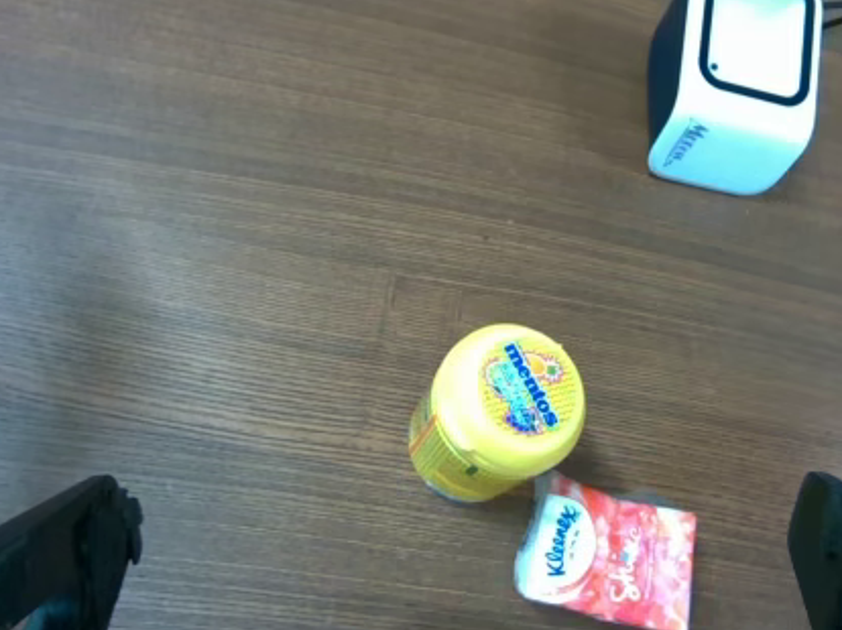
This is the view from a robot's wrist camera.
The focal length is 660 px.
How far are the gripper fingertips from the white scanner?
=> 38.2 centimeters.
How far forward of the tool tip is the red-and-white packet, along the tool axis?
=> 12.8 centimeters.
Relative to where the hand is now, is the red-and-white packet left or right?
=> Right.
